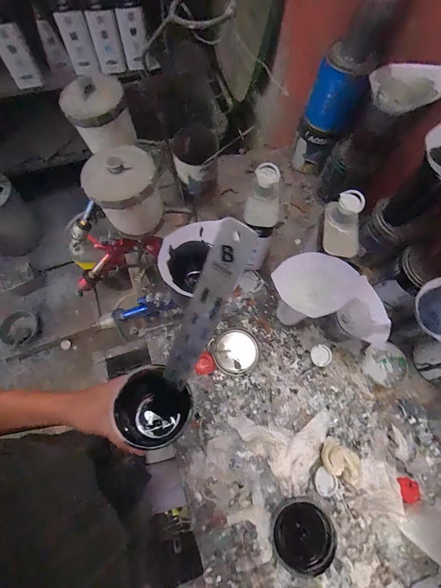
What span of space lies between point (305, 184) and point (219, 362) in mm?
529

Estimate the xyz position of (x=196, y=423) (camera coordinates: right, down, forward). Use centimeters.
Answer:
(-4.7, 25.0, 54.3)

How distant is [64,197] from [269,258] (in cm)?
111.7

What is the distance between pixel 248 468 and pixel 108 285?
3.873 ft

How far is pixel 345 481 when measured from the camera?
512mm

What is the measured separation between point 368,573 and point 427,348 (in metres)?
0.402

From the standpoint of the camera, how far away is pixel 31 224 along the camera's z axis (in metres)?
1.396

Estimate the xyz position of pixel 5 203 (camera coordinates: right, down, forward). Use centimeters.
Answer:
(-102.6, -43.0, 134.0)

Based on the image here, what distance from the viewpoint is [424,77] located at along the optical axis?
1.626 feet

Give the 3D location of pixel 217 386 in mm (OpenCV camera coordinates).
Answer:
(-6, 187, 570)

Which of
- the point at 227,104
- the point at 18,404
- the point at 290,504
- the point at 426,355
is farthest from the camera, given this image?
the point at 227,104

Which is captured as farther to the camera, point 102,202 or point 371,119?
point 371,119

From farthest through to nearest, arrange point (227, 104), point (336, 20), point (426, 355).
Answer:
point (227, 104) → point (336, 20) → point (426, 355)

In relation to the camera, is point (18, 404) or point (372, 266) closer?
point (18, 404)

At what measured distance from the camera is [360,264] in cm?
67.8

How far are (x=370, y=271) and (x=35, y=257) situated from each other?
62.88 inches

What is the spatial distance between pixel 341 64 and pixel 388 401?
0.680 m

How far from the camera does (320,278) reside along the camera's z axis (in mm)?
507

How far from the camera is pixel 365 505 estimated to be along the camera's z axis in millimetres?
495

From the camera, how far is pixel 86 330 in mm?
1520

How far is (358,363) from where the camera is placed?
0.593 metres

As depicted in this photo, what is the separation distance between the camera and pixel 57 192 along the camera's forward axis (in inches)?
51.80

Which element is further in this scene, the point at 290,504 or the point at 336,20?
the point at 336,20
